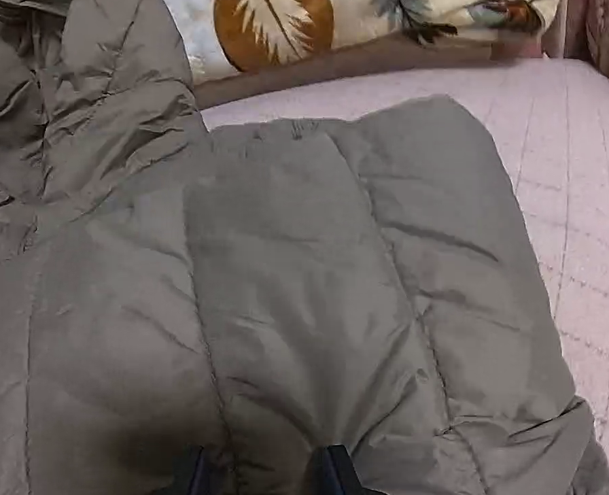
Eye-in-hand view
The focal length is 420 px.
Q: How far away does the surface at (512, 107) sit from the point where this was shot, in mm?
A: The surface at (512, 107) sits about 326 millimeters away.
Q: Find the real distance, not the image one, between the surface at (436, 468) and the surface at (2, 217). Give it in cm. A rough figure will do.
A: Straight line: 32 centimeters.
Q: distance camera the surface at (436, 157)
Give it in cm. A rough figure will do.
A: That's 16 centimeters.
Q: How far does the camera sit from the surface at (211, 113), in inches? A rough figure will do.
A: Roughly 15 inches.
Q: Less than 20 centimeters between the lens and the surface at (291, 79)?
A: no
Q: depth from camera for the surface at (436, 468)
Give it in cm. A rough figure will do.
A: 9 centimeters, roughly.
